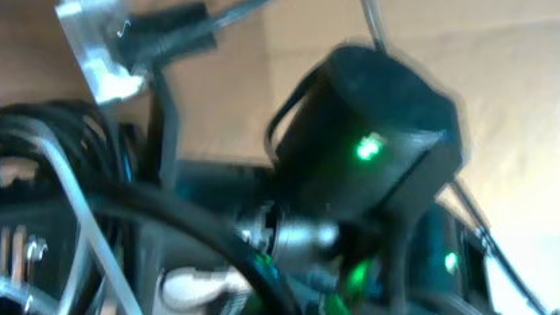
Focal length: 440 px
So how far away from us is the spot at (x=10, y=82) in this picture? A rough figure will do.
35 cm
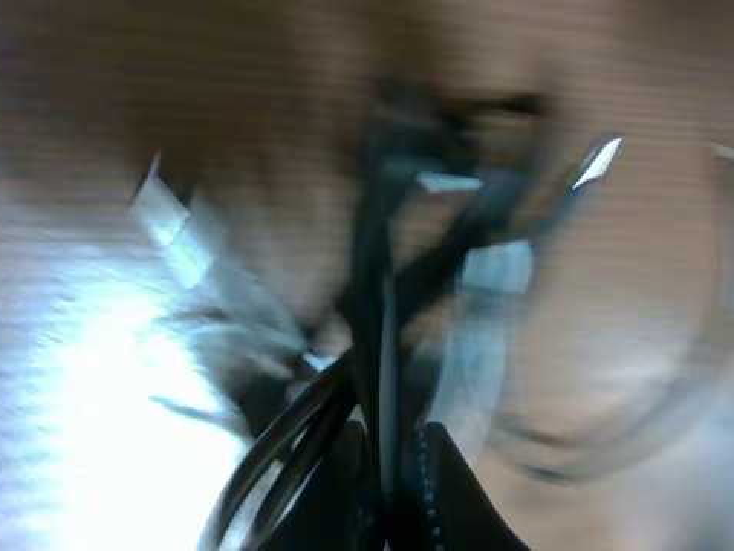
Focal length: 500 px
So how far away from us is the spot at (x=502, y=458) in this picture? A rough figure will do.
20 cm
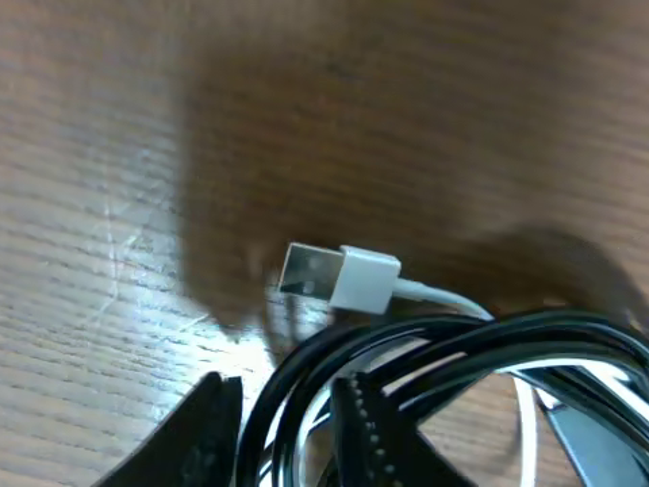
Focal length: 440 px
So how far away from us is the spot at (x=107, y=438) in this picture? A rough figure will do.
12 cm
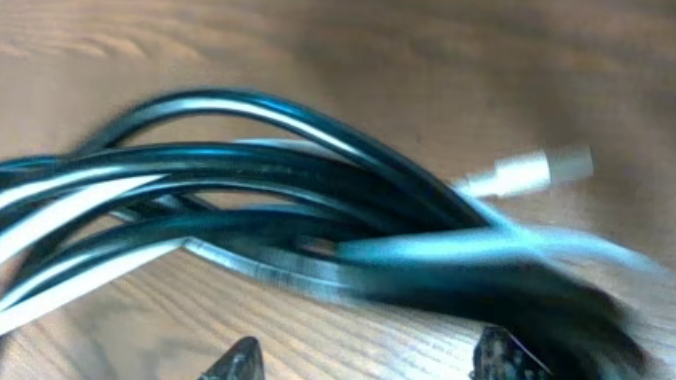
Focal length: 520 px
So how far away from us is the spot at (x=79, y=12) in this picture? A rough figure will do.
48 cm
